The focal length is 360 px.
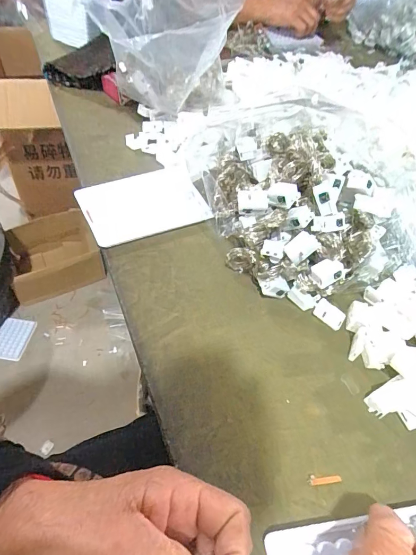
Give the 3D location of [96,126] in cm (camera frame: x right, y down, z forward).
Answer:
(-15.6, -21.1, 50.3)

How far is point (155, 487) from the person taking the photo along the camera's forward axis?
18.6cm

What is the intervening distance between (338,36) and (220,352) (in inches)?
36.33

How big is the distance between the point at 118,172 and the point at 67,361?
75.5 cm

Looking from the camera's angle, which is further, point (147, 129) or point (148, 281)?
point (147, 129)

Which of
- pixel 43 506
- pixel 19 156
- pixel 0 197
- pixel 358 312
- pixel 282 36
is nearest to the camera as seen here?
pixel 43 506

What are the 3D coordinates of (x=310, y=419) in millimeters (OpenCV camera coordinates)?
(78, 108, 276)

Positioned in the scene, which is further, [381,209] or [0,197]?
[0,197]

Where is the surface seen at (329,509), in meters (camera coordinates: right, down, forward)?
(0.080, 0.152, 0.237)

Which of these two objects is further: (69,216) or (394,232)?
(69,216)

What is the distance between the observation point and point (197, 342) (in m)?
0.308

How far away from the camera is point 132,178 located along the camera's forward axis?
0.423 metres

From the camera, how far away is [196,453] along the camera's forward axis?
0.251 m

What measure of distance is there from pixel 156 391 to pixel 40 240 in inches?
43.38

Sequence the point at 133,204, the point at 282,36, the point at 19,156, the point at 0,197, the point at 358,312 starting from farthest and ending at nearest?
1. the point at 0,197
2. the point at 19,156
3. the point at 282,36
4. the point at 133,204
5. the point at 358,312

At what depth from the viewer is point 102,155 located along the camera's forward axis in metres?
0.473

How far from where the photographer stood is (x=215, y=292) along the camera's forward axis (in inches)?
13.57

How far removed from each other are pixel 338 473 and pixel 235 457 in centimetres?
7.2

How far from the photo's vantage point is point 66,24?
24.38 inches

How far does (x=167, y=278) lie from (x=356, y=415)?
19.8 cm

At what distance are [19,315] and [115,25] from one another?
0.895m

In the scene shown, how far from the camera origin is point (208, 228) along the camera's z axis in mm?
400

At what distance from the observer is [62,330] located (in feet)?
3.569
